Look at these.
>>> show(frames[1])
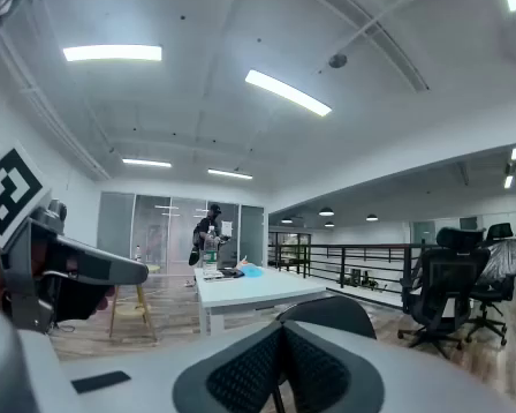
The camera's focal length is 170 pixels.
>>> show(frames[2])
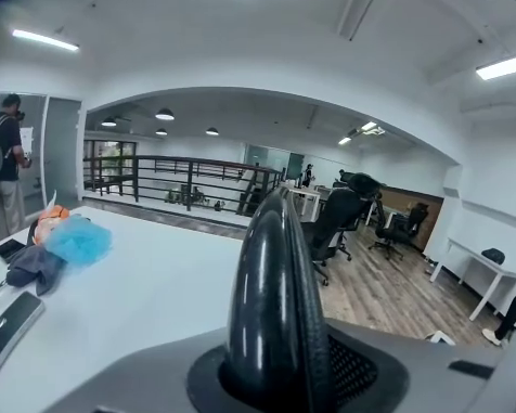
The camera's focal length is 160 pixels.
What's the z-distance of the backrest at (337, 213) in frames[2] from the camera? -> Around 1.15 metres.
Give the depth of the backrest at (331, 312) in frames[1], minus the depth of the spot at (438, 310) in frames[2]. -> -0.44 metres.
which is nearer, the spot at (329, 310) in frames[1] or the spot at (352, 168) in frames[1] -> The spot at (329, 310) in frames[1].
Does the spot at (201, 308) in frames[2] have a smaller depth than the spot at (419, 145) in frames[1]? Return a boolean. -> True
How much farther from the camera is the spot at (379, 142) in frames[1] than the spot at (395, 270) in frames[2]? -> 0.92 metres.
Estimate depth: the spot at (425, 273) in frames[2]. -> Around 1.75 metres.
